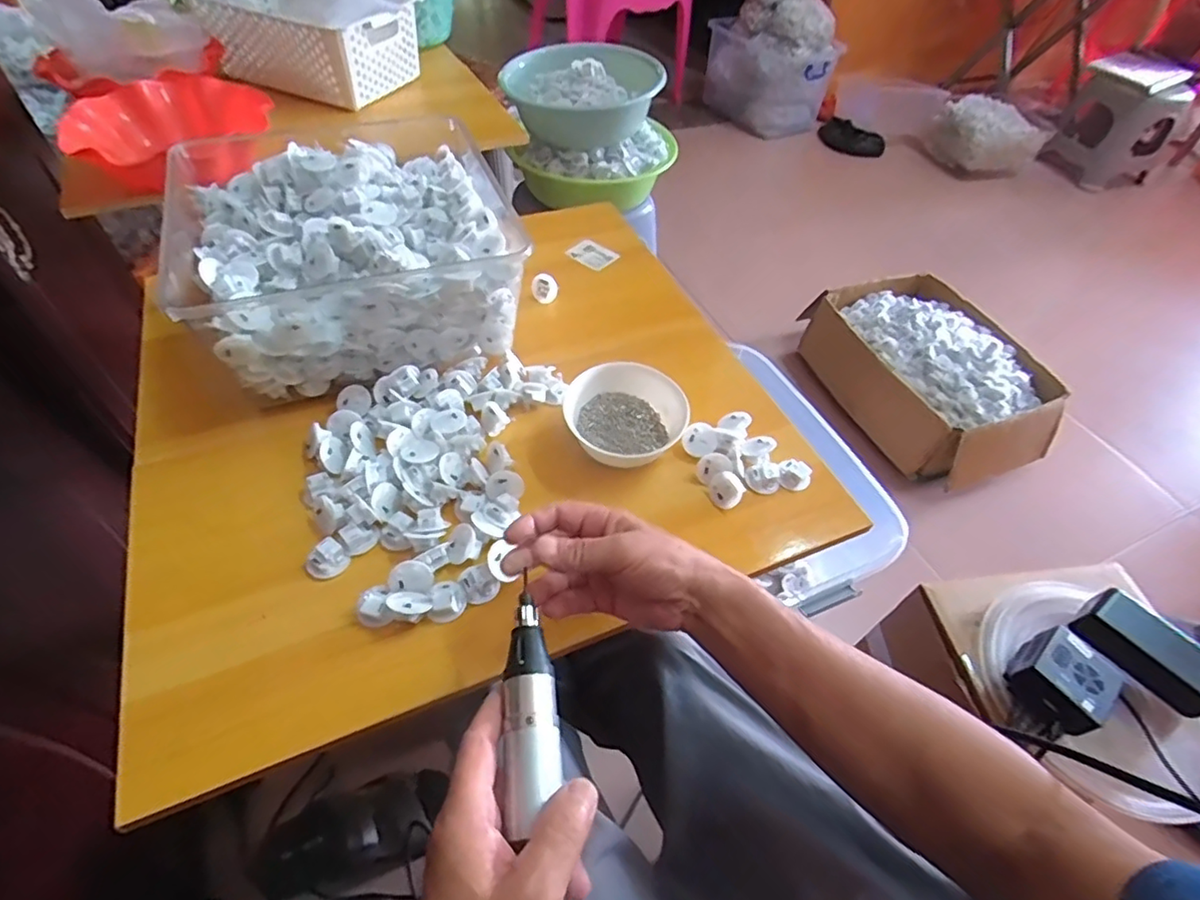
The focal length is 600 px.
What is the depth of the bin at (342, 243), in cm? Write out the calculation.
Edges: (159, 254), (530, 254)
Physical span ~ 40.2 cm
Span in pixels = 530 - 159 = 371 px
Distance = focal length * physical span / span in pixels = 600 * 40.2 / 371 = 65.0 cm
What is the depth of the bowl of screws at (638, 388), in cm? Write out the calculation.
Edges: (563, 414), (690, 414)
Physical span ~ 12.4 cm
Span in pixels = 690 - 563 = 127 px
Distance = focal length * physical span / span in pixels = 600 * 12.4 / 127 = 58.6 cm
